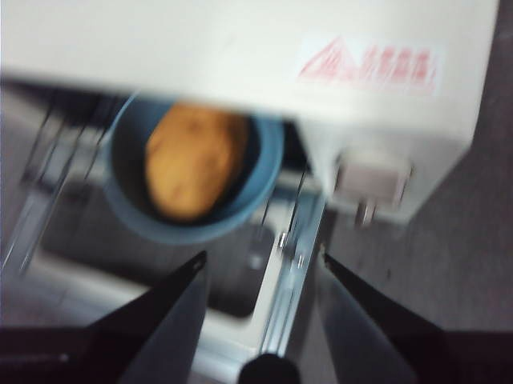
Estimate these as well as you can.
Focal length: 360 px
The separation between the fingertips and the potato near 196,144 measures 11.1 centimeters.
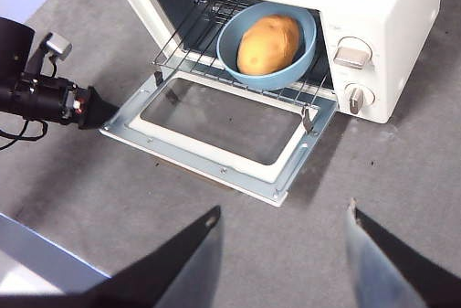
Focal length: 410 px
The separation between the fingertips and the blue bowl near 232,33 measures 40.5 centimeters.
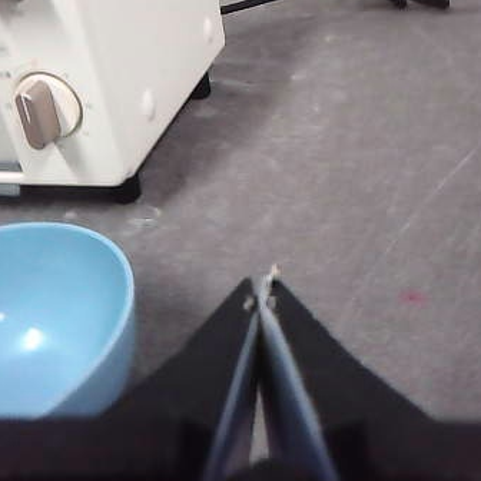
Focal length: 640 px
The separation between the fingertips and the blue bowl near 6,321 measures 20.6 centimeters.
